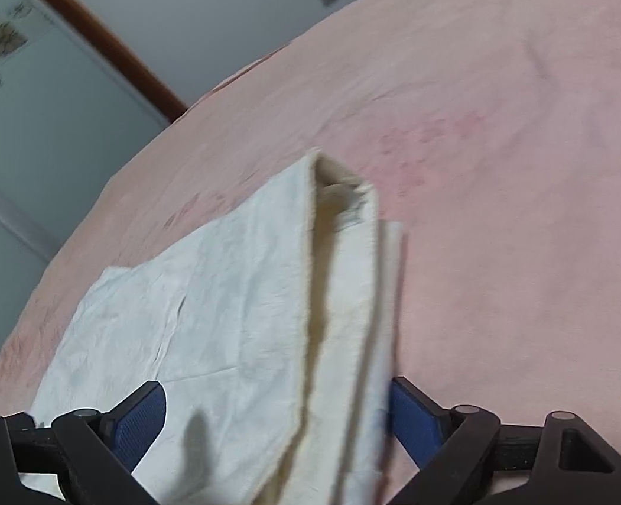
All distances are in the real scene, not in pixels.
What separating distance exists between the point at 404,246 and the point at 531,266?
6.7 centimetres

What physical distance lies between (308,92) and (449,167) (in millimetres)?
255

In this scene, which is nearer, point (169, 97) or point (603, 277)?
point (603, 277)

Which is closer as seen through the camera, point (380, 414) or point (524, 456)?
point (524, 456)

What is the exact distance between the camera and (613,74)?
0.590ft

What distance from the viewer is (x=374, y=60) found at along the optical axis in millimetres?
388

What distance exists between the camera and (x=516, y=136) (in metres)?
0.20

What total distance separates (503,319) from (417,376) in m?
0.04

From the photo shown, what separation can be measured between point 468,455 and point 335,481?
2.11 inches

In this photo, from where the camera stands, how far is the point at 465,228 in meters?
0.19

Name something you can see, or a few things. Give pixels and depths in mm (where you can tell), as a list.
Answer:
- bed cover (546, 185): 172 mm
- pants (233, 304)

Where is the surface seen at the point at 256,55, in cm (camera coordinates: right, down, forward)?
(-18.1, -69.6, 143.9)

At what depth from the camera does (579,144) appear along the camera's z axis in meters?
0.17

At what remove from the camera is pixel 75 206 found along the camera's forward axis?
1322 mm

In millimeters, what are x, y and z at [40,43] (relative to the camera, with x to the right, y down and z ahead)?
(-1024, -845, 1348)

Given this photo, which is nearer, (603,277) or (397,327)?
(603,277)

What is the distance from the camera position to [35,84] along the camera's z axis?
4.259ft

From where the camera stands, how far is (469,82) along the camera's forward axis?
0.26 m
